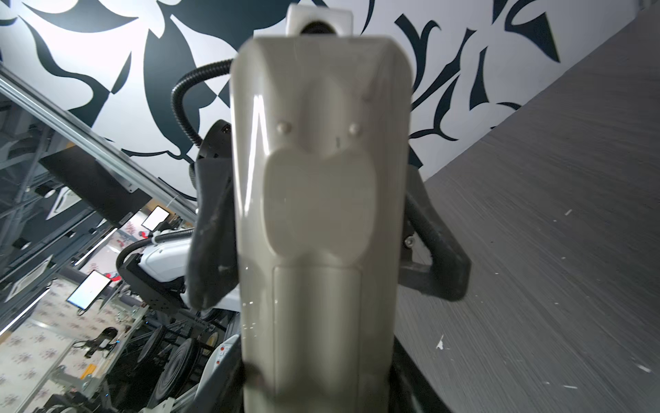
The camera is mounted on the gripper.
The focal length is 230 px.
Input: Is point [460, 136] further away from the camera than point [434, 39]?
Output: yes
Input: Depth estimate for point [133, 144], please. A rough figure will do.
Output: around 56 cm
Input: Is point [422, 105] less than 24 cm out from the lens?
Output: no
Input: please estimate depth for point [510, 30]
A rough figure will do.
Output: around 48 cm
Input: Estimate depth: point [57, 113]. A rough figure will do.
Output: around 52 cm
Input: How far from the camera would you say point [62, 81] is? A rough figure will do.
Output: around 49 cm
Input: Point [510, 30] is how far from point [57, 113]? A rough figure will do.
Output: around 100 cm
